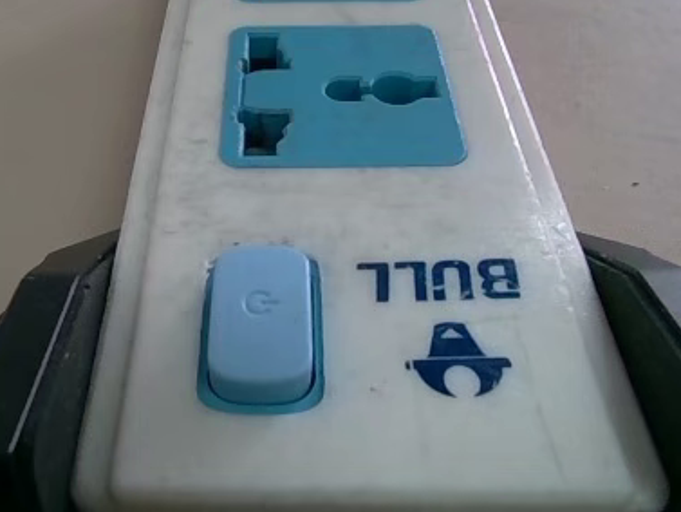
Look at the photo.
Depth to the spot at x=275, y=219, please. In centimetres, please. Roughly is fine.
About 8 cm from the camera.
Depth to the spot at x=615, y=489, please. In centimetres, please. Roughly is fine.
About 7 cm from the camera.
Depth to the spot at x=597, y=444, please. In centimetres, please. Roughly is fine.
About 7 cm from the camera.
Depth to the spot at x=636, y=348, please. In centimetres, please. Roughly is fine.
About 8 cm from the camera.
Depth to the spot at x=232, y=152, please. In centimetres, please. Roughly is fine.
About 9 cm from the camera.
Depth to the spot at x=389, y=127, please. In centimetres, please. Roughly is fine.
About 10 cm from the camera.
